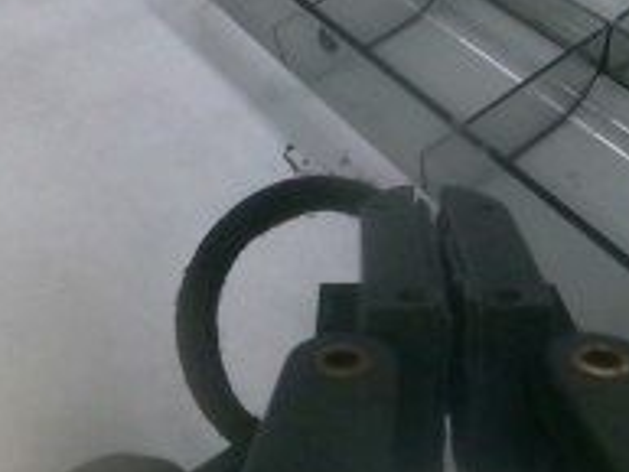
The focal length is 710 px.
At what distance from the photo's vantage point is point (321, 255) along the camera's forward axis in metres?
0.171

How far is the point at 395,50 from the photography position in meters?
0.203

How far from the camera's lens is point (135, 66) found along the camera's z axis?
0.221 metres

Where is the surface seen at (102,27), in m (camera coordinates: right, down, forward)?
(-0.069, -0.069, 0.234)

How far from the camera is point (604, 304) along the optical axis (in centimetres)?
12.1

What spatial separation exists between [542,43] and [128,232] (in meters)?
0.122

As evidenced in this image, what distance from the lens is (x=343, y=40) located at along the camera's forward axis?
147 mm

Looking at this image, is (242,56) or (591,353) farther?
(242,56)

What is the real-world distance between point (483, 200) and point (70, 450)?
0.352ft

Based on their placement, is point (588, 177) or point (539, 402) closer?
point (539, 402)

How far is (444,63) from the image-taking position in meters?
0.197

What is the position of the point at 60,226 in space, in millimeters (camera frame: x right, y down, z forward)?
(-66, -3, 190)

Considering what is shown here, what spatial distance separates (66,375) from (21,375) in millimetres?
11

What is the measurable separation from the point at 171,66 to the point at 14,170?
0.054 m

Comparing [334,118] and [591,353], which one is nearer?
[591,353]

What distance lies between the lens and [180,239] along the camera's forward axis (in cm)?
18.1

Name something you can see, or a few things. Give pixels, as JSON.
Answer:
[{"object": "black ring", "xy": [236, 284]}]

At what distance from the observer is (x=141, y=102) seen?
211 mm
